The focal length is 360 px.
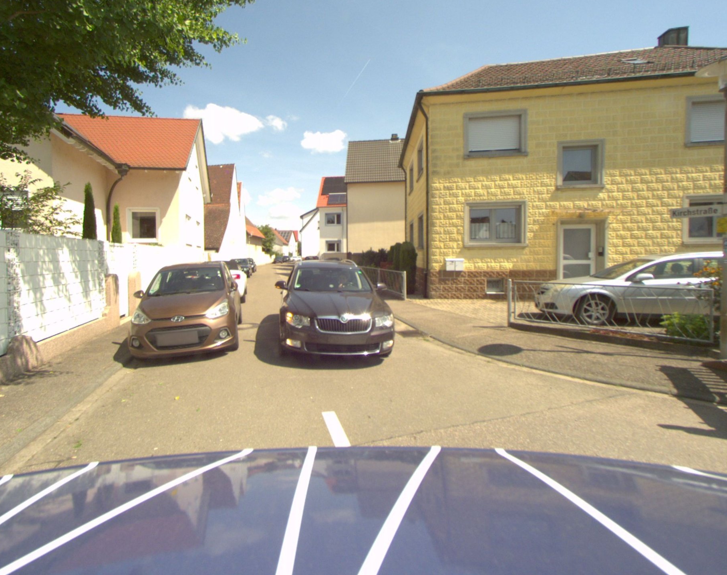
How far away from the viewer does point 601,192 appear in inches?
477

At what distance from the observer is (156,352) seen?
4905 millimetres

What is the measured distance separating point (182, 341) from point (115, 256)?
492 centimetres

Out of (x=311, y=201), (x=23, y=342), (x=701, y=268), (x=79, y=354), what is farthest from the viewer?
(x=311, y=201)

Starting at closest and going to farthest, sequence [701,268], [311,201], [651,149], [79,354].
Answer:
[79,354] → [701,268] → [651,149] → [311,201]

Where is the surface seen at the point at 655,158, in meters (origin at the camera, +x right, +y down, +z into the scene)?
(8.50, -3.86, 11.97)

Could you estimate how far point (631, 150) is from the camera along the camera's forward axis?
12.0m

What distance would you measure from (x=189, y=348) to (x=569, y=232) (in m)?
11.9

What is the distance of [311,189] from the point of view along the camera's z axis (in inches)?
1553

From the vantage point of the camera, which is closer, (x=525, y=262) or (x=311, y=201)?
(x=525, y=262)

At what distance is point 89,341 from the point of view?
635 cm

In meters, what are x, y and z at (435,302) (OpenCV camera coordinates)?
(2.21, 0.46, 12.46)

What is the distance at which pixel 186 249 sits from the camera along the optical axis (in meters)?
15.4

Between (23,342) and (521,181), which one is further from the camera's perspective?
(521,181)

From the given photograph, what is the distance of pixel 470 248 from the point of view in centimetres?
1228

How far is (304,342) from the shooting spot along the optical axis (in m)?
5.08

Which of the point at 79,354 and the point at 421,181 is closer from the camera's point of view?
the point at 79,354

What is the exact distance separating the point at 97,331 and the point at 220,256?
2022cm

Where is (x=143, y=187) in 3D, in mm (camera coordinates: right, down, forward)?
(-8922, -4002, 13328)

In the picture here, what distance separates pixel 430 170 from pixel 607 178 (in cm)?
518

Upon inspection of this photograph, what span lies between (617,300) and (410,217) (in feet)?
38.6

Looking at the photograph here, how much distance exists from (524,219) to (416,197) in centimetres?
507

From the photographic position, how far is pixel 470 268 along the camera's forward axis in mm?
12419
